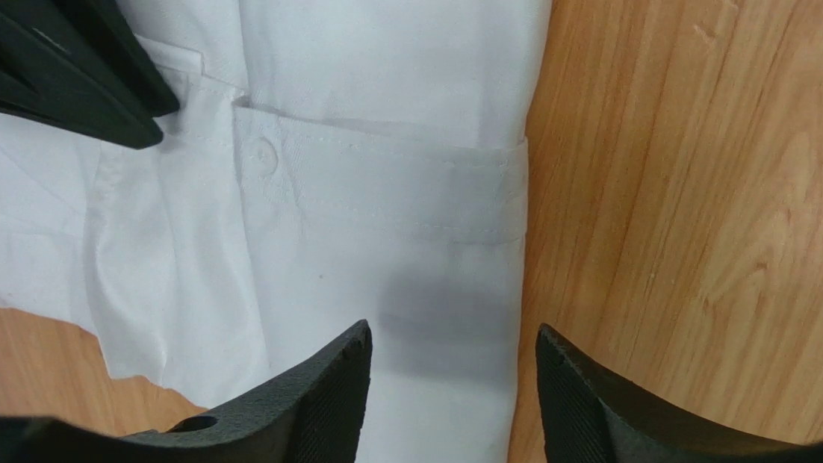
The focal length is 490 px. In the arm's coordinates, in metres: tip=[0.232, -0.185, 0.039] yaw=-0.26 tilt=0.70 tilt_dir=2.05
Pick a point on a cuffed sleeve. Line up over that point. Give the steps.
Cuffed sleeve: pixel (420, 202)
Going straight down, the gripper lands at: (472, 319)
Offset right in the image ≈ -0.015 m
Offset up in the image ≈ 0.038 m
Image right, in the arm's axes = (cos(yaw), sin(yaw)) = (cos(-0.26), sin(-0.26)) = (0.966, -0.257)
Image up, in the arm's axes = (-sin(yaw), cos(yaw)) = (0.257, 0.966)
Move = offset right × image right + offset up × image up = -0.015 × (0.966, -0.257) + 0.038 × (0.257, 0.966) = (-0.005, 0.041) m
Target = tip + move = (0.232, -0.185) + (-0.005, 0.041) = (0.227, -0.144) m
Length of the move = √((-0.005)² + 0.041²) = 0.041 m
Already lined up (within 0.02 m)? 0.041 ≥ 0.02, so no
